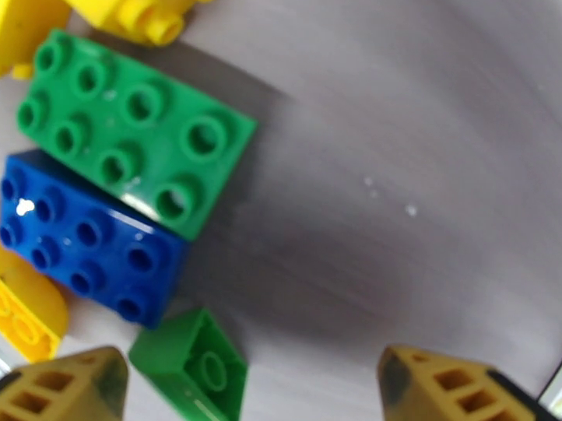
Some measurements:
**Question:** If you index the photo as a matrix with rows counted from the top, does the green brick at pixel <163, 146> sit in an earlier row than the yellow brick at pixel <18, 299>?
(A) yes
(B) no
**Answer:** A

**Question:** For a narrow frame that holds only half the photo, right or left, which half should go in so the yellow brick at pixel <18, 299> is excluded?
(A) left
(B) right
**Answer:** B

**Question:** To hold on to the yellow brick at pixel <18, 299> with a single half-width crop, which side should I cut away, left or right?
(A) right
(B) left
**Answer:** A

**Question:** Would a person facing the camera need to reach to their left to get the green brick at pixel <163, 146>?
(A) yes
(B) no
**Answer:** B

